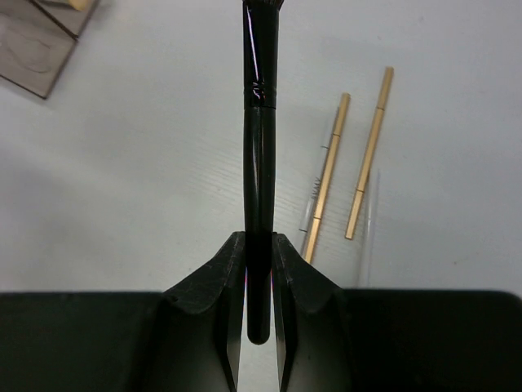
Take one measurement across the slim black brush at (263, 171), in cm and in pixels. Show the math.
Real size: about 1.4 cm
Edge pixels: (243, 171), (275, 172)
Size in the image = sqrt((275 - 243)^2 + (172 - 171)^2) = 32 px
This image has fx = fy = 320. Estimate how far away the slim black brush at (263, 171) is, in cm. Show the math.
Distance = focal length * real size / size in the image = 320 * 1.4 / 32 = 14.0 cm
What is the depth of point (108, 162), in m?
0.321
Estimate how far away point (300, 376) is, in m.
0.063
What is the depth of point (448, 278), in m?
0.238
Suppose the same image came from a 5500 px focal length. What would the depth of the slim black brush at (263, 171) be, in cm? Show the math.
Distance = focal length * real size / size in the image = 5500 * 1.4 / 32 = 240.6 cm
